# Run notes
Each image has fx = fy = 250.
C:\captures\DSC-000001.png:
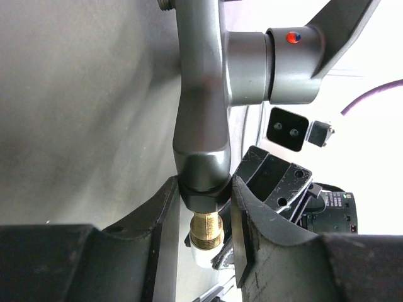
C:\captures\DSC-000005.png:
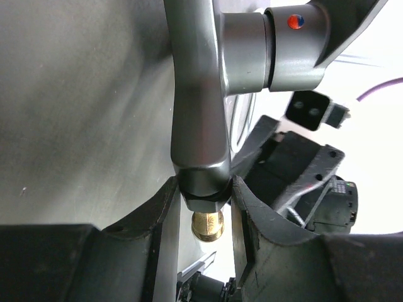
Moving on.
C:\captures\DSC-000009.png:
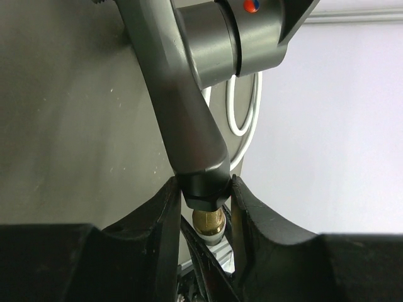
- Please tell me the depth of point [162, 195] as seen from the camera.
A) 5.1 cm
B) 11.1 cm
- B
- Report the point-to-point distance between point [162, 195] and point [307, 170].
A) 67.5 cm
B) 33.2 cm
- A
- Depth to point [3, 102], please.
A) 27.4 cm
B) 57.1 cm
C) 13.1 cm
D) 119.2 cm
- C
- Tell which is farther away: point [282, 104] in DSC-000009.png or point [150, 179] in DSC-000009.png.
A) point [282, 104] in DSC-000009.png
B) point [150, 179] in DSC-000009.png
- A
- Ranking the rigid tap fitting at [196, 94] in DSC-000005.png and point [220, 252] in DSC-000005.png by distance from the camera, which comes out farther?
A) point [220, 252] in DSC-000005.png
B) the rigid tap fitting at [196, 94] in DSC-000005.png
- A
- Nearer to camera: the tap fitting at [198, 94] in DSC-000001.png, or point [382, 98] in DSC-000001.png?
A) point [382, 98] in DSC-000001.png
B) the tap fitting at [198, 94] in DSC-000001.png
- B
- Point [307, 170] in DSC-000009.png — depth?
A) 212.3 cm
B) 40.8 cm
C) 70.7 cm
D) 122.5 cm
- C
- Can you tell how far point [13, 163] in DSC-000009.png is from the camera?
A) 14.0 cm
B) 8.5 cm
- A
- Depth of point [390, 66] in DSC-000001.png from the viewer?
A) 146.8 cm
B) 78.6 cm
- B
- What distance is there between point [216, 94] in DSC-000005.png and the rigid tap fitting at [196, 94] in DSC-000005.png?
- 1.1 cm
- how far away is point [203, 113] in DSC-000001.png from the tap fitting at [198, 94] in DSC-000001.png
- 1.3 cm
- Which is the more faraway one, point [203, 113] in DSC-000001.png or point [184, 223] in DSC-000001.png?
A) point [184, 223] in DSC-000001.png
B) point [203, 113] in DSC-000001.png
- A
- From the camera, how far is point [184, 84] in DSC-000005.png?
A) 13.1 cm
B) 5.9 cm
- A
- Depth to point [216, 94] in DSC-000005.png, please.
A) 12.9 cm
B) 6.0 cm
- A
